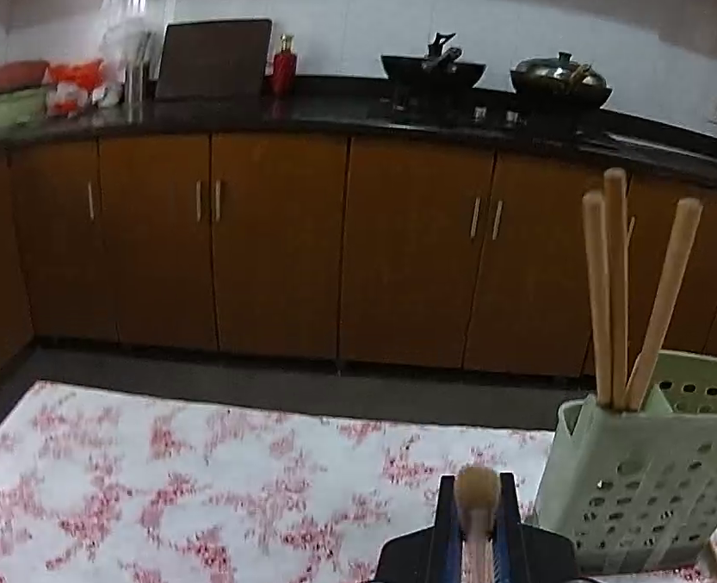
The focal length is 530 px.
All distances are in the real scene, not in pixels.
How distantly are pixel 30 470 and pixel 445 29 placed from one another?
177.5cm

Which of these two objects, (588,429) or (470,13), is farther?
(470,13)

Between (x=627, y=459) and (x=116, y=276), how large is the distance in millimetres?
1594

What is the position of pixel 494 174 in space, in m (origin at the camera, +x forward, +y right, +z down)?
(1.325, 0.341, -0.309)

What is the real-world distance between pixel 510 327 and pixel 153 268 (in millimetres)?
1080

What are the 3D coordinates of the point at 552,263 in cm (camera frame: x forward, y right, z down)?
(140.2, 53.1, -8.3)

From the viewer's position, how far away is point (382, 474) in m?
0.376

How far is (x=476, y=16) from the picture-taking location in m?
1.652

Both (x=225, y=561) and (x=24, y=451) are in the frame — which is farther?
(x=24, y=451)

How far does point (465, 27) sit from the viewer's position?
1.673m

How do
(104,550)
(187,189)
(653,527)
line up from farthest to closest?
(187,189)
(104,550)
(653,527)

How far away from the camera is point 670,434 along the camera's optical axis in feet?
0.755

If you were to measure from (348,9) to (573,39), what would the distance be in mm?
796

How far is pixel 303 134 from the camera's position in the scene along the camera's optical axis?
1.334 meters

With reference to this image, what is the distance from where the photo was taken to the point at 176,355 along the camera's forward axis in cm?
170.0

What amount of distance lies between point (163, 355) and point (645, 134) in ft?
6.155

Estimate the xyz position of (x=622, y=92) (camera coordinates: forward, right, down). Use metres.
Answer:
(1.678, 0.917, -0.762)

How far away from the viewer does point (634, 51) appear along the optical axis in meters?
1.612

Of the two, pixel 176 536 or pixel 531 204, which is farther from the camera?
pixel 531 204

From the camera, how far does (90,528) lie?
1.029 ft

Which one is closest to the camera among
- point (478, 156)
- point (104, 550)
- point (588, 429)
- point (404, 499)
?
point (588, 429)

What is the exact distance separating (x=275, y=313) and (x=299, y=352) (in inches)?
5.63

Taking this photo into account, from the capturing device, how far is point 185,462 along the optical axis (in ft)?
1.246
